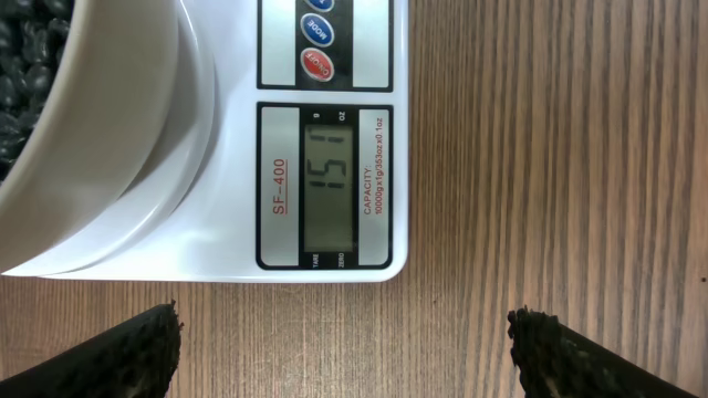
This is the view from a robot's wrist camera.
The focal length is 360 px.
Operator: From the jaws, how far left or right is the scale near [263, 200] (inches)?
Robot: Left 1.4 inches.
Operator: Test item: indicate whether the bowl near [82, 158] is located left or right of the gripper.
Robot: Left.
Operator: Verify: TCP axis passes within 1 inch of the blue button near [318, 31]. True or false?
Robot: False.
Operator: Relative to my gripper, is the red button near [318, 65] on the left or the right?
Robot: Left.
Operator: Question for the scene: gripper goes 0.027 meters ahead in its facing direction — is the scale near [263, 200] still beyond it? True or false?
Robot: True.
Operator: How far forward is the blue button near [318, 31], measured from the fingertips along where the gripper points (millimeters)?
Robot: 92 millimeters.
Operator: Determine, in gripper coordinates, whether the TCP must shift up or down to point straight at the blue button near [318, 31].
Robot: Up.
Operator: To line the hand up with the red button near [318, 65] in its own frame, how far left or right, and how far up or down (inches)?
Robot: Left 0.6 inches, then up 2.2 inches.
